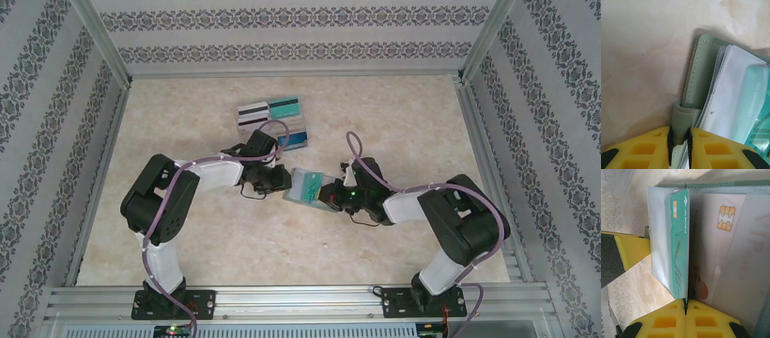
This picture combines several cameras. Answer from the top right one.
[request] Fingertips: closer than 80 mm to the card holder at (698, 75)?
A: No
B: Yes
[reply] B
